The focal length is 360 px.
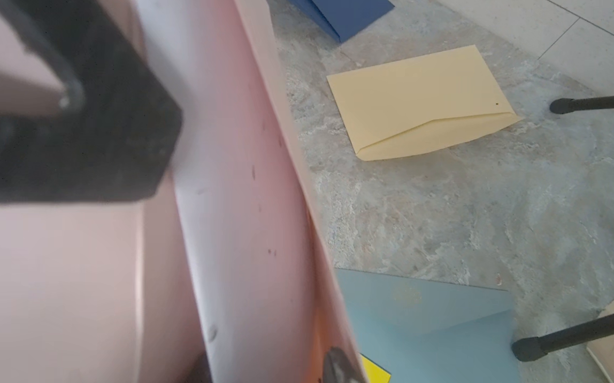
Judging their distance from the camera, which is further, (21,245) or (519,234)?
(519,234)

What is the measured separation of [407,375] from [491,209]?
7.88 inches

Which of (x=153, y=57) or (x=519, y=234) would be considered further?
(x=519, y=234)

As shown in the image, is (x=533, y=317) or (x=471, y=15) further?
(x=471, y=15)

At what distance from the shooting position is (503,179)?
1.506ft

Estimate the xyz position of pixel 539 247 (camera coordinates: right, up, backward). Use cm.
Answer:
(25.5, -5.5, -43.6)

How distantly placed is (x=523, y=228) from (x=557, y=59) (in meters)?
0.238

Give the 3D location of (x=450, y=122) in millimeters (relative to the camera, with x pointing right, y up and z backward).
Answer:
(180, 84, -475)

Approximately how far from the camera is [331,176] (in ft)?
1.402

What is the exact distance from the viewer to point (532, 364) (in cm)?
39.3

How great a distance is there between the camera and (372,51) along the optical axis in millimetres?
501

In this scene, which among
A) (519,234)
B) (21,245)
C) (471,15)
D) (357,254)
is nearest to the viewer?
(21,245)

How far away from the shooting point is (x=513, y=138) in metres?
0.481

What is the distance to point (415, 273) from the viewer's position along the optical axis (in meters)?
0.405

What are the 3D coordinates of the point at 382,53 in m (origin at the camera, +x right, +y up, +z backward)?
(0.102, 0.180, -0.501)

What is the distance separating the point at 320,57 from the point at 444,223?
9.90 inches

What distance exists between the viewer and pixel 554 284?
16.66 inches

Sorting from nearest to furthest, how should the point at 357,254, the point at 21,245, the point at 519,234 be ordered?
the point at 21,245 < the point at 357,254 < the point at 519,234

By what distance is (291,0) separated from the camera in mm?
507

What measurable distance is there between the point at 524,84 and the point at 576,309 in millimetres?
268

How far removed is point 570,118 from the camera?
505mm

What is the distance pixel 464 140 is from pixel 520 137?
7.5 cm
